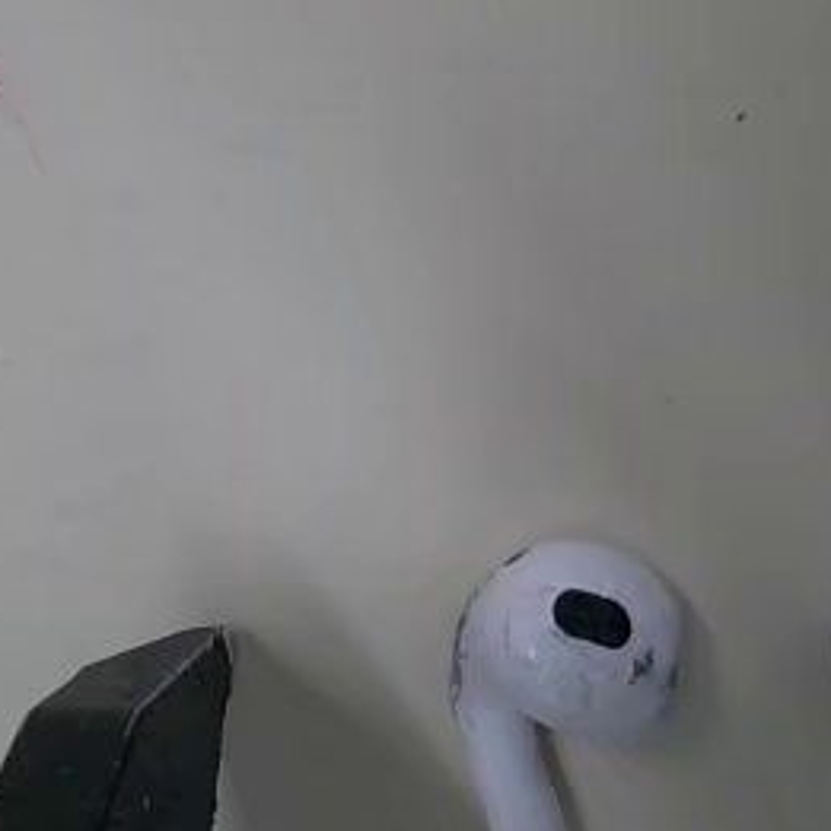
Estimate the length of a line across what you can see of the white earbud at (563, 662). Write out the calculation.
Actual size ≈ 2.4 cm
Edges: (484, 813), (622, 551)
Size in pixels = √((622 - 484)² + (813 - 551)²) = 296 px
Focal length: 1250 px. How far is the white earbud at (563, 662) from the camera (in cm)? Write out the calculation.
Distance = focal length · actual size / size in pixels = 1250 · 2.4 / 296 = 10.1 cm
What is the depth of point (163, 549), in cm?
10.4
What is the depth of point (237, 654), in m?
0.105
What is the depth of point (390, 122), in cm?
9.5
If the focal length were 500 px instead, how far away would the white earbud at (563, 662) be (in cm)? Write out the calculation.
Distance = focal length · actual size / size in pixels = 500 · 2.4 / 296 = 4.1 cm
